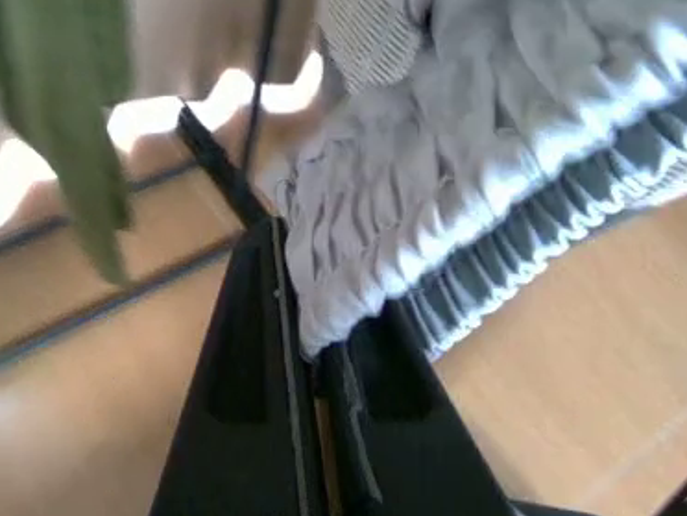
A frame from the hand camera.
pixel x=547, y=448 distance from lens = 92.5 cm
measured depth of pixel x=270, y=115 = 106.0 cm
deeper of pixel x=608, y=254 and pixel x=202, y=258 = pixel x=608, y=254
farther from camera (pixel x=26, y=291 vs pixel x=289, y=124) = pixel x=289, y=124
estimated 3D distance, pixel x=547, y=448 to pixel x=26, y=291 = 79.7 cm
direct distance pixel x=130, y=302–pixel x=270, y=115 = 41.8 cm
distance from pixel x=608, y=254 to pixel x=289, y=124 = 61.2 cm
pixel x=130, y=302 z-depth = 86.3 cm
